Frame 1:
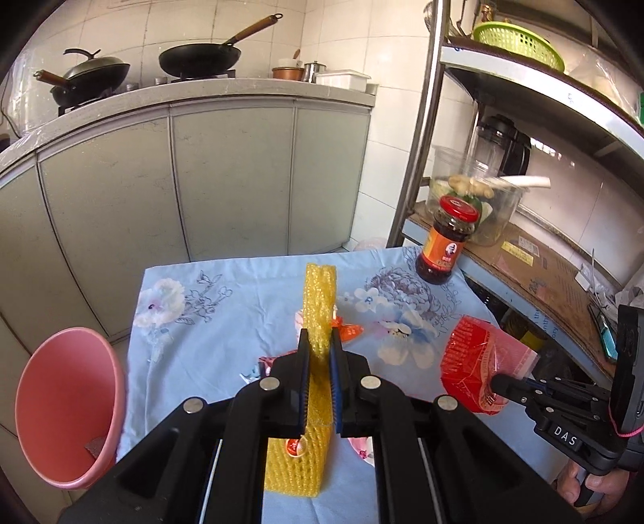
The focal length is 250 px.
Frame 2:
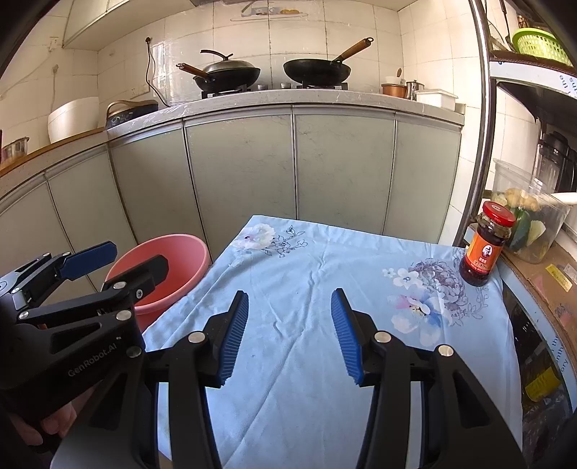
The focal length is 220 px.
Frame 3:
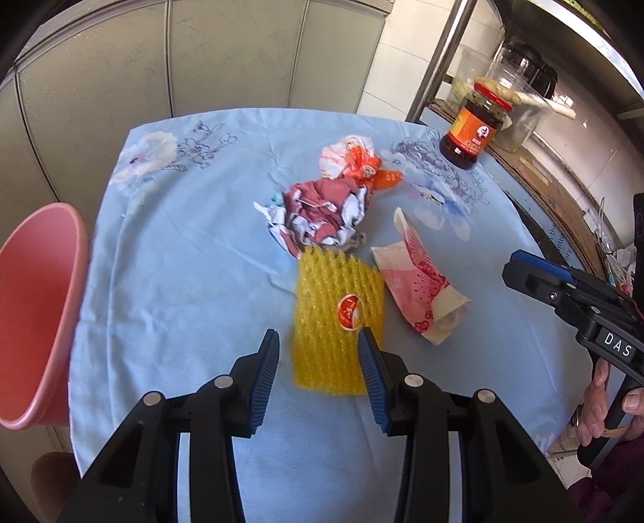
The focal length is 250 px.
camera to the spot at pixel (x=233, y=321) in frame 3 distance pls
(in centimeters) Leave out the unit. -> 14.0
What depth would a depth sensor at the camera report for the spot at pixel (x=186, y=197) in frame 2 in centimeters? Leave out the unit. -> 81.9
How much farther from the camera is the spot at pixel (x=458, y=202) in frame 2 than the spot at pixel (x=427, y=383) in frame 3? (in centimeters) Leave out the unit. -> 76.2
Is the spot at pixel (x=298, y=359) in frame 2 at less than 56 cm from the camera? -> Yes.
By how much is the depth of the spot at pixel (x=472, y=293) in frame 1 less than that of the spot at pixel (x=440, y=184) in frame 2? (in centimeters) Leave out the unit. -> 48.3
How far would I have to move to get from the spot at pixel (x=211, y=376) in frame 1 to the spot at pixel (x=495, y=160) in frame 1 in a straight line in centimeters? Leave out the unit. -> 74.1
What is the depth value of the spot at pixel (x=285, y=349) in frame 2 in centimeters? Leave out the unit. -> 23.7
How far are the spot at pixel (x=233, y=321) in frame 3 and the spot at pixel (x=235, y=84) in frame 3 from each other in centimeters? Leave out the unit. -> 71.8
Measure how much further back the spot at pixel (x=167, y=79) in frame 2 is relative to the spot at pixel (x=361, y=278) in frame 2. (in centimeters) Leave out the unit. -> 63.7
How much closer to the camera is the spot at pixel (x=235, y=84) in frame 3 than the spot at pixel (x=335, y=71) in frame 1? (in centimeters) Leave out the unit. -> 20.4
